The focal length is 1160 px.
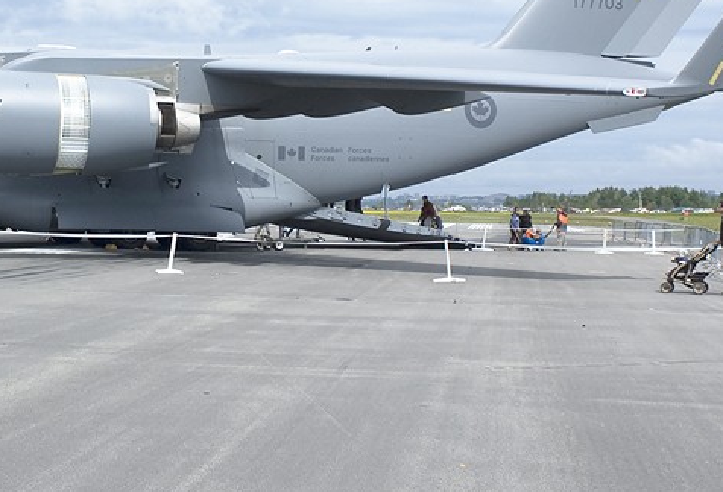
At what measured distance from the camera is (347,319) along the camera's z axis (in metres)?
13.0

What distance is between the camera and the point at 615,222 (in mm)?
51616

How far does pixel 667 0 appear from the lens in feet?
84.9

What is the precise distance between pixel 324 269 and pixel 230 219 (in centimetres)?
295

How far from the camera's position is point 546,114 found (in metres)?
25.6

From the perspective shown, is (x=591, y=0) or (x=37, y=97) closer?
(x=37, y=97)

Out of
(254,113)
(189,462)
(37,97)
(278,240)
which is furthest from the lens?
(278,240)

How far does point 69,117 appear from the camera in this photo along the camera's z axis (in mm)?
19030

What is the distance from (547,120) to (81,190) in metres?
10.3

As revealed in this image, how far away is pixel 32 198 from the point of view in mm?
21773

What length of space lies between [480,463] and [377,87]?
14742 mm

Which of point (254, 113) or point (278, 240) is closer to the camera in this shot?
point (254, 113)

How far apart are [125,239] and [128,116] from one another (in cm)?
766

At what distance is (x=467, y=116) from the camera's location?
84.0 ft

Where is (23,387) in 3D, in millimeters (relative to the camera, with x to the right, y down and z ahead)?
(-2333, 990, 7890)

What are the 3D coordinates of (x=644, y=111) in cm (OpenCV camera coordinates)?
(602, -292, 2563)

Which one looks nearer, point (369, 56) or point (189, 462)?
point (189, 462)

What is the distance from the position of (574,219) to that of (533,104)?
58.0m

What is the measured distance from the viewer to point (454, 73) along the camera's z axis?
788 inches

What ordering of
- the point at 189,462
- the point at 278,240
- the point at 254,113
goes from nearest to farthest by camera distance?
the point at 189,462 → the point at 254,113 → the point at 278,240

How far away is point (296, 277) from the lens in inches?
744

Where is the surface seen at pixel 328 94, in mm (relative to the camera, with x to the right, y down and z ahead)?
(-610, -2852, 21784)

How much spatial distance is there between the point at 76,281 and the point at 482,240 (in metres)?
22.8
